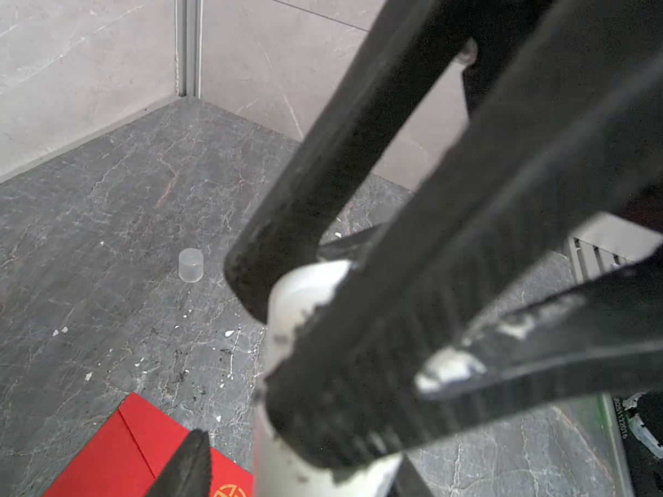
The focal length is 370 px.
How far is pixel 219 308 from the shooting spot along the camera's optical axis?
368mm

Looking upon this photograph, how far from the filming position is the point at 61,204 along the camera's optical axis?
15.77 inches

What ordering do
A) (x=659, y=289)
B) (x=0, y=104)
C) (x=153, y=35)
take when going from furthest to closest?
(x=153, y=35) > (x=0, y=104) > (x=659, y=289)

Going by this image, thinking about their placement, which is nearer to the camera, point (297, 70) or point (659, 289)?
point (659, 289)

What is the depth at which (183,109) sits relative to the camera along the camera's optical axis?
635 millimetres

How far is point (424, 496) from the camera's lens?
68 millimetres

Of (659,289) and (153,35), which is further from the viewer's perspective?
(153,35)

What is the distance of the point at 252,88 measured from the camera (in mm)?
684

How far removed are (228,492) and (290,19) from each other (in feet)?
2.050

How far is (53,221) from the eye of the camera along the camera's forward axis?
381mm

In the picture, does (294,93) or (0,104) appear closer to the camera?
(0,104)

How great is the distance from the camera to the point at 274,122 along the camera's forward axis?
2.319ft

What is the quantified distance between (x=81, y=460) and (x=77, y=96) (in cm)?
46.9

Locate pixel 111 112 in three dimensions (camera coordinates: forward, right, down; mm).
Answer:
(560, -363, -208)

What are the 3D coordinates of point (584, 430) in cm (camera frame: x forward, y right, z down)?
(39.3, 24.1, 16.5)

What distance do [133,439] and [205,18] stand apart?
25.66 inches

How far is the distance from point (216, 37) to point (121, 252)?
46.0 centimetres

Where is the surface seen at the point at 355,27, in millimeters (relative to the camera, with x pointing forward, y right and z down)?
(585, 33, -326)

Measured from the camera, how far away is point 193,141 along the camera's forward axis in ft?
1.860

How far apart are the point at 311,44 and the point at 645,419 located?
62.2 centimetres

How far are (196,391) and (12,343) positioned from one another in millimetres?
161

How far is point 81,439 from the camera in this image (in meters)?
0.254

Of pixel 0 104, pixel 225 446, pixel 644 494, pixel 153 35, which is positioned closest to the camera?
pixel 225 446
